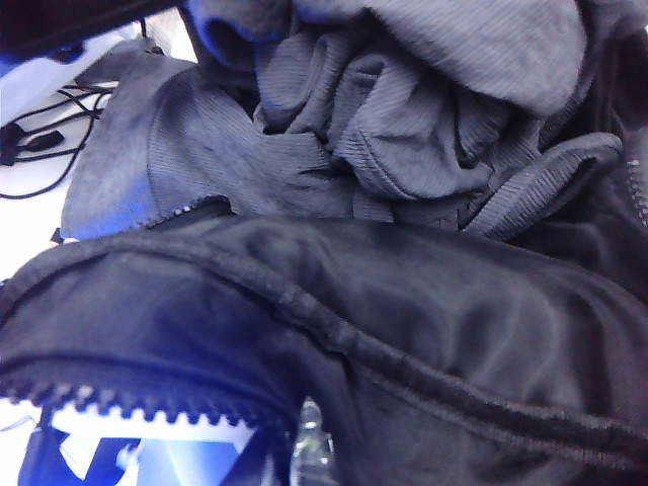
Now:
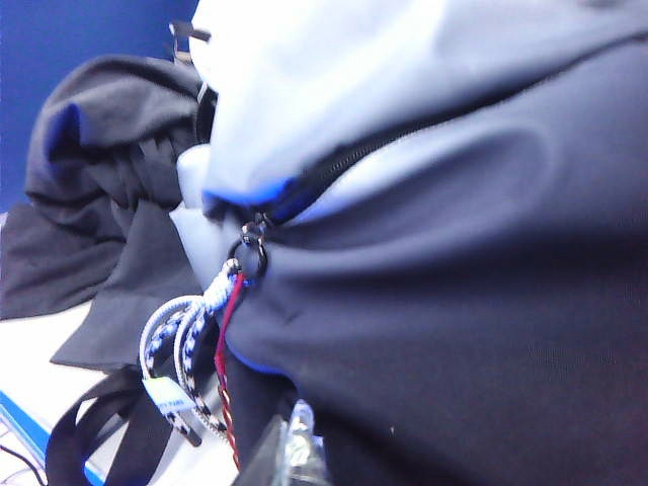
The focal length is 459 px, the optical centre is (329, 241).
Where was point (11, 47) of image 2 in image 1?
out of view
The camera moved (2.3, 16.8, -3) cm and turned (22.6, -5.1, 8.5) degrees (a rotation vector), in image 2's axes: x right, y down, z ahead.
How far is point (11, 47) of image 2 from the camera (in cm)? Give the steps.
Match in image 1: out of view, so can't triangulate
Estimated depth ~ 56.3 cm
